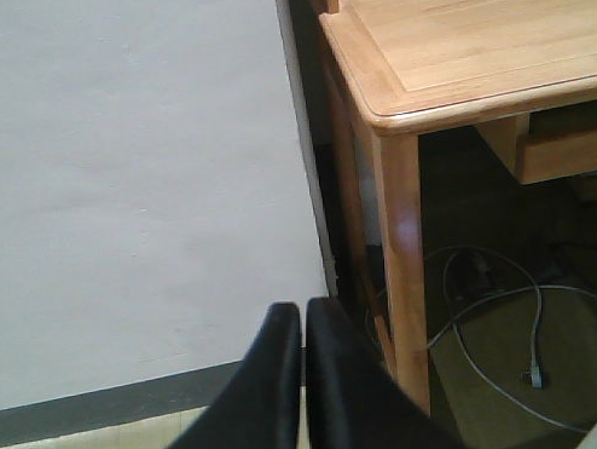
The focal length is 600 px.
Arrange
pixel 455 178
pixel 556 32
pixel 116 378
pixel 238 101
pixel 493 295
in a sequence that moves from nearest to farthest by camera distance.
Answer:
pixel 556 32 → pixel 238 101 → pixel 116 378 → pixel 493 295 → pixel 455 178

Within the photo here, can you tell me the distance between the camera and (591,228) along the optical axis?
1.47 m

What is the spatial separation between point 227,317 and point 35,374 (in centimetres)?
36.3

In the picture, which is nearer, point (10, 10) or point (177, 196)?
point (10, 10)

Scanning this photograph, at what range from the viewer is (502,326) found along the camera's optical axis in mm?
1291

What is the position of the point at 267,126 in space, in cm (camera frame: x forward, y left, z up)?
(86.4, 4.4, 14.2)

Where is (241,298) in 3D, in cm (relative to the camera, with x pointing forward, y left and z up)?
(106.1, 10.0, -12.9)

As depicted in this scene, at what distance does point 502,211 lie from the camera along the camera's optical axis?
155.8 cm

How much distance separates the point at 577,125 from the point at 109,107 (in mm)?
583

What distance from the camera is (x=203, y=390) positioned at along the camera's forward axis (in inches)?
46.77

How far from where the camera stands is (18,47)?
750 millimetres

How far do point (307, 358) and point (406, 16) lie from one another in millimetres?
702

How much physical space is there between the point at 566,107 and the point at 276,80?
1.258 ft

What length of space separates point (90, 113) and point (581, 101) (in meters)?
0.61

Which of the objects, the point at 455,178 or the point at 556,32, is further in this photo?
the point at 455,178

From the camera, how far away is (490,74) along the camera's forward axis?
1.900ft

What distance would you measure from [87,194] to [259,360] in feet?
2.82

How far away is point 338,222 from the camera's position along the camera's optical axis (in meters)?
1.32

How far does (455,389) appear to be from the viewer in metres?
1.19

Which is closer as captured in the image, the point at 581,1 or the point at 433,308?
the point at 581,1

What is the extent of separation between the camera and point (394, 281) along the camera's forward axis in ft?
2.34

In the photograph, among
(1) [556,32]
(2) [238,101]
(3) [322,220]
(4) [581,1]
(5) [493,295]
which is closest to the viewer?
(1) [556,32]

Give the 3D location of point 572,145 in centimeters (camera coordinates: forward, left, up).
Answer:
(59.4, -27.2, 7.8)
